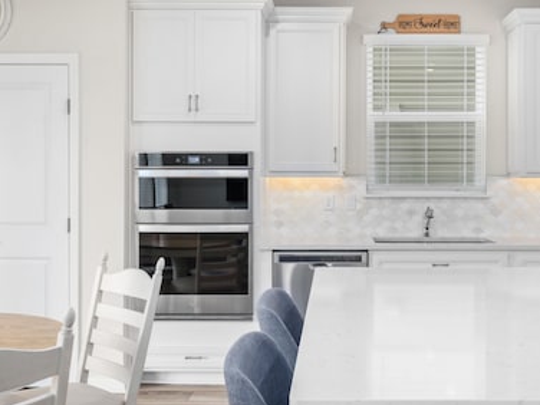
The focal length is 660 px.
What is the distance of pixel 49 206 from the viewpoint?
171 inches

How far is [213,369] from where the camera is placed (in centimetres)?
428

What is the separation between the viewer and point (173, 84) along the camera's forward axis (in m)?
4.32

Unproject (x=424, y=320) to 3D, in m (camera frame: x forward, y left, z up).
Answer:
(1.81, -0.43, -0.33)

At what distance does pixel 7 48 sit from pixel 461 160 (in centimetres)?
308

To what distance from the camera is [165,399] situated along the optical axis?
4012mm

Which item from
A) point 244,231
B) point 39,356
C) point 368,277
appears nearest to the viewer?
point 39,356

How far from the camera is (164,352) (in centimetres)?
430

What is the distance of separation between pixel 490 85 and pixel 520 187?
78 cm

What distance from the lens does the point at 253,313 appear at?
168 inches

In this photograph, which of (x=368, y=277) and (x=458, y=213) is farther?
(x=458, y=213)

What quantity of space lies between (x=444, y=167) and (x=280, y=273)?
1395mm

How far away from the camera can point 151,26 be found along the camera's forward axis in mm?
4320

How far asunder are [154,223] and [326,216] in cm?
126

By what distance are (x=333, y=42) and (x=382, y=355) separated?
10.9 ft

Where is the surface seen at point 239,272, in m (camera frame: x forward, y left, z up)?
(4.24, 0.19, -0.44)

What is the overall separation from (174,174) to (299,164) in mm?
844

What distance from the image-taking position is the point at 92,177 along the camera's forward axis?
4310 mm

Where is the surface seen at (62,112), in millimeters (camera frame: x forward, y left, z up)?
(4324, 1303, 570)

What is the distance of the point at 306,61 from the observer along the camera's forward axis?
4.47 m

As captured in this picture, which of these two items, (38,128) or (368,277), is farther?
(38,128)

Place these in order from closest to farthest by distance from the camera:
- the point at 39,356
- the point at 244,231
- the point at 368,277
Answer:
1. the point at 39,356
2. the point at 368,277
3. the point at 244,231

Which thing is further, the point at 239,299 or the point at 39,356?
the point at 239,299
